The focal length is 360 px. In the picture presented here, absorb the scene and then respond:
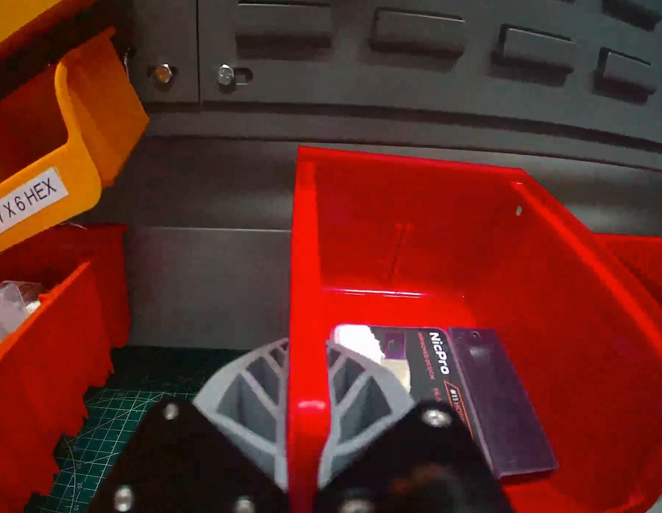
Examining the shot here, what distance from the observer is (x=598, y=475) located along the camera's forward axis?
104 mm

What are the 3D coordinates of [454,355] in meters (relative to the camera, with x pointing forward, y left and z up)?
(0.160, -0.056, -0.044)

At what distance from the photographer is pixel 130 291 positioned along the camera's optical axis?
196 mm

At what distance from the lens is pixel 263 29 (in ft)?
0.554

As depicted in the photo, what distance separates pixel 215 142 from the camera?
0.202 m

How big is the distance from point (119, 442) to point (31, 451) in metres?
0.139

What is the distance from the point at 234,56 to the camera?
0.586 feet

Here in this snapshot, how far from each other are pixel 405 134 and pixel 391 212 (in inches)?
2.60

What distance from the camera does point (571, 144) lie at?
219 millimetres

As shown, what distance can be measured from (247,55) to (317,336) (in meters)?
0.164

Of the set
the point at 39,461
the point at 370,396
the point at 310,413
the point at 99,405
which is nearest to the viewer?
the point at 310,413

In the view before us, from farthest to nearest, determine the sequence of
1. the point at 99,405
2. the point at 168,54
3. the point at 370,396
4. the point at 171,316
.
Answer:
the point at 99,405, the point at 171,316, the point at 168,54, the point at 370,396

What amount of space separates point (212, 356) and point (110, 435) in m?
0.108

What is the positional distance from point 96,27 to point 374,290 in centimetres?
21.1

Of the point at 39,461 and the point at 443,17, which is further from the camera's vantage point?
the point at 443,17

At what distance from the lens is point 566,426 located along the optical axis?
4.88 inches

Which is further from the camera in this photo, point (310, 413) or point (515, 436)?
point (515, 436)

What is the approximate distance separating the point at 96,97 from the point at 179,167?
0.077 m

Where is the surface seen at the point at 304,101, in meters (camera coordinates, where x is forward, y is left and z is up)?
(0.193, 0.014, 0.086)

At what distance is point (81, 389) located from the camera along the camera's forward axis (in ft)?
0.494

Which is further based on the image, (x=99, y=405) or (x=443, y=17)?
(x=99, y=405)

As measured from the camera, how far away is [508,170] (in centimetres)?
16.7

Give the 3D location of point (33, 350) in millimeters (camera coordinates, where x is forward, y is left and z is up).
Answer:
(109, 105, -34)
